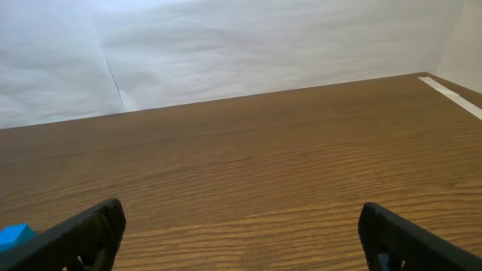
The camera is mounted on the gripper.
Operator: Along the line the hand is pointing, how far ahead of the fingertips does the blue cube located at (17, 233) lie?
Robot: 12.5 centimeters
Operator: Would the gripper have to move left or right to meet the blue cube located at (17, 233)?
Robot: left
